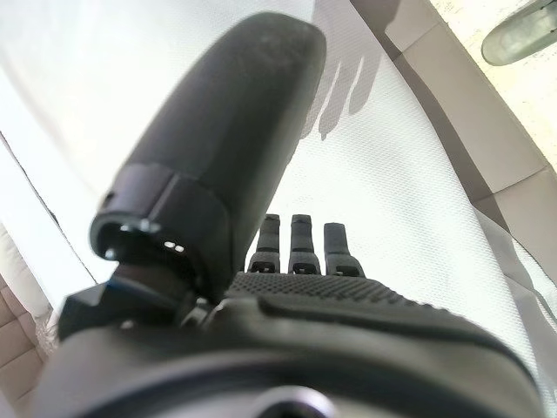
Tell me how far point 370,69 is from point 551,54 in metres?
0.349

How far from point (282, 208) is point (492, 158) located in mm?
294

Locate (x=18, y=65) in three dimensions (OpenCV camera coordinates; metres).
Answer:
(-0.398, -0.238, 0.440)

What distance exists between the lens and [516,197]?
348mm

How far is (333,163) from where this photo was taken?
0.952ft

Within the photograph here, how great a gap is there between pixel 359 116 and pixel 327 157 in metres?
0.061

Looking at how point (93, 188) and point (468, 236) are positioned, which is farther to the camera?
point (93, 188)

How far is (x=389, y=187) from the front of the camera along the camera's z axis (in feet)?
0.944

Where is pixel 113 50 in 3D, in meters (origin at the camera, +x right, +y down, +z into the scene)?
(-0.184, -0.202, 0.342)

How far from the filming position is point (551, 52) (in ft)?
1.308

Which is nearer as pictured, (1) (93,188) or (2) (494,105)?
(2) (494,105)

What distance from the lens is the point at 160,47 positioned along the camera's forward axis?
31.6cm

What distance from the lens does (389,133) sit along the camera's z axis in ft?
0.985

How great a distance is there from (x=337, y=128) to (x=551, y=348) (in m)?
0.400

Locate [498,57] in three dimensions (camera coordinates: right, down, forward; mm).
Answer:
(414, -257, 446)

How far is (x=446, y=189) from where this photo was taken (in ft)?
0.958

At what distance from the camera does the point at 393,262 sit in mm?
279

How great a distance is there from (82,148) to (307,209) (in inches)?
15.57

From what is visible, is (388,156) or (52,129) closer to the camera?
(388,156)

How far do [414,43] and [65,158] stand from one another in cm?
58.6

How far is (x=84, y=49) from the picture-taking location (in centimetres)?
36.6
